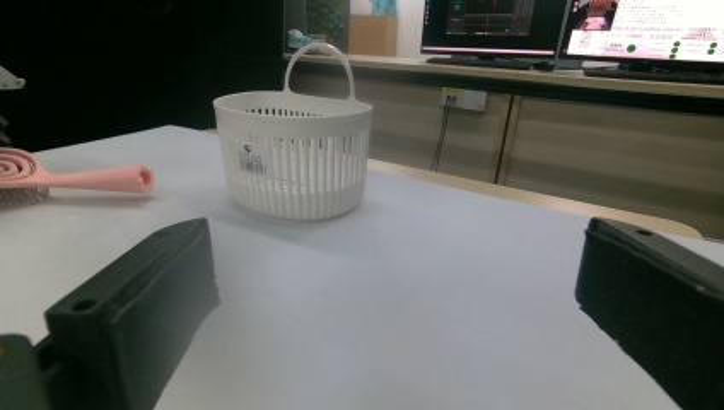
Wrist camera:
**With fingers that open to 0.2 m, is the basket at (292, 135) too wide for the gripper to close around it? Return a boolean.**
false

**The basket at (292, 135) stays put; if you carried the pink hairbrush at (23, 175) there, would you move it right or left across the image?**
right

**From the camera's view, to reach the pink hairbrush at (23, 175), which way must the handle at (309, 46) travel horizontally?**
left

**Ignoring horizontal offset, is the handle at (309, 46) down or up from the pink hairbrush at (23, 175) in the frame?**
up

